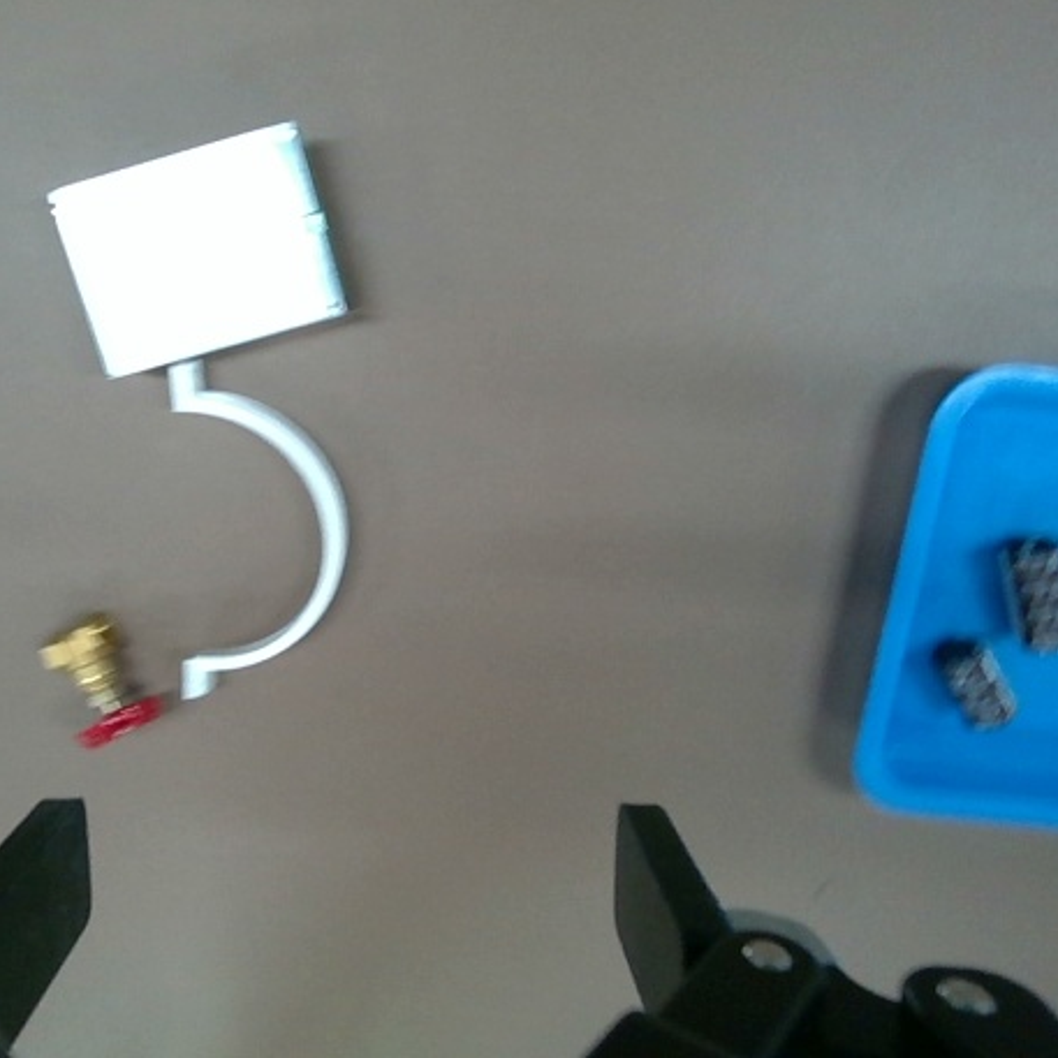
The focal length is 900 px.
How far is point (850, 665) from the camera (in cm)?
53.9
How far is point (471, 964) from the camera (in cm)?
60.0
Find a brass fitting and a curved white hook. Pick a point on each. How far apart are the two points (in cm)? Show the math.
Brass fitting: pixel (89, 651), depth: about 53.2 cm
Curved white hook: pixel (244, 410), depth: about 49.3 cm
Offset in the image plane: about 17.1 cm
Depth offset = 53.2 - 49.3 = 3.9 cm
Total distance = sqrt(offset in the image plane^2 + depth offset^2) = sqrt(17.1^2 + 3.9^2) = 17.5 cm
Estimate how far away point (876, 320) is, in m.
0.490
